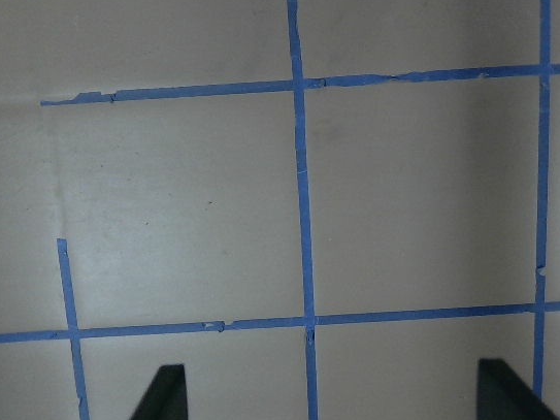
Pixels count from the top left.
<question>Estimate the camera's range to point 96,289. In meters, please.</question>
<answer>0.50 m</answer>
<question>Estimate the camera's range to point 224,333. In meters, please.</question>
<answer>0.50 m</answer>
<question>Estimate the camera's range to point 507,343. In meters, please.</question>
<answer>0.50 m</answer>
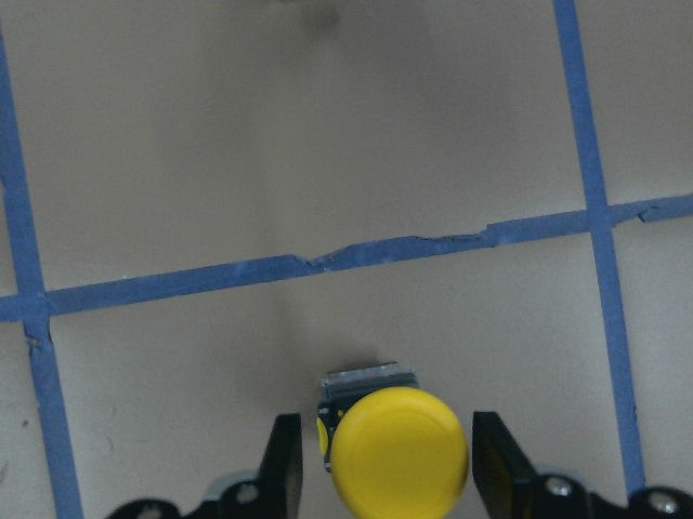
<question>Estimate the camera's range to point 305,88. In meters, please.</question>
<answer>0.21 m</answer>
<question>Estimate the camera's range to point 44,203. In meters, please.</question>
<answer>0.20 m</answer>
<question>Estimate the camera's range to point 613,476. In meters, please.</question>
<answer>0.22 m</answer>
